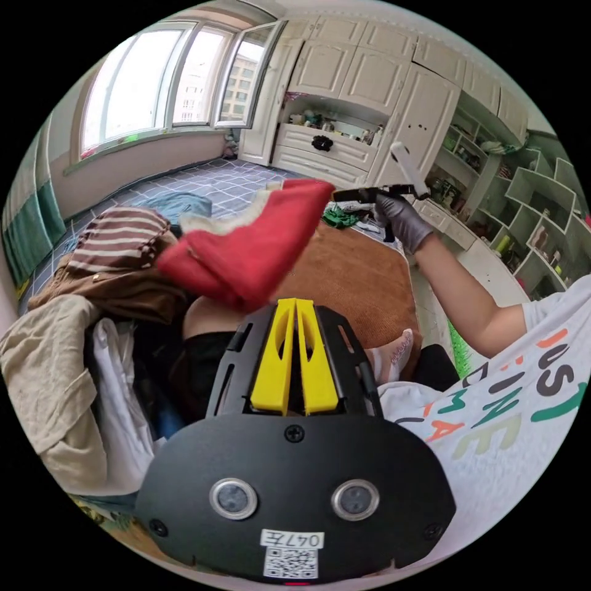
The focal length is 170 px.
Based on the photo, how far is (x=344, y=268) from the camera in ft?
3.860

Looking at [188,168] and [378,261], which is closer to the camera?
[378,261]

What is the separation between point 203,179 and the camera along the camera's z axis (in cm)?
186.1

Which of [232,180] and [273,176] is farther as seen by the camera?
[273,176]

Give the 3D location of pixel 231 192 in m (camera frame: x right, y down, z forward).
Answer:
(-0.767, -1.236, 1.697)

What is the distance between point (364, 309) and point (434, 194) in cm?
347.4

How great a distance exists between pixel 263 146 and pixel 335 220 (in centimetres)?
230.4

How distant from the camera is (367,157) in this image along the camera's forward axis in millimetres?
2020

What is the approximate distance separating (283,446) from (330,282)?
1.024 meters

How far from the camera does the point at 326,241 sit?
1414mm

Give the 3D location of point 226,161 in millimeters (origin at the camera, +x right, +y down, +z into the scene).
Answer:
(-1378, -2653, 2519)

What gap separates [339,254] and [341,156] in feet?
7.047

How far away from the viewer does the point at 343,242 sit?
147.6 centimetres

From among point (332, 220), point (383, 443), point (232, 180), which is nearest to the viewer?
point (383, 443)

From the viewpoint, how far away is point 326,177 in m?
2.451

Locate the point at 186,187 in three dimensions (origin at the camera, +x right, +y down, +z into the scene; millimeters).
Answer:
(-1382, -1396, 1612)

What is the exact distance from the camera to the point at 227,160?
2.565 metres

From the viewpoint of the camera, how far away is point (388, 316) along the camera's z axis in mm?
946

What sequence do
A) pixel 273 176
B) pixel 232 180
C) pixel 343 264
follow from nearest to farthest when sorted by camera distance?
pixel 343 264, pixel 232 180, pixel 273 176

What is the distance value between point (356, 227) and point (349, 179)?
128.6 centimetres

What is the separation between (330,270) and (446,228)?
108.13 inches

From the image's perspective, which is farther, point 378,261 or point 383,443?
point 378,261

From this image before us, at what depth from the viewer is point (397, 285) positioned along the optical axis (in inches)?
48.62
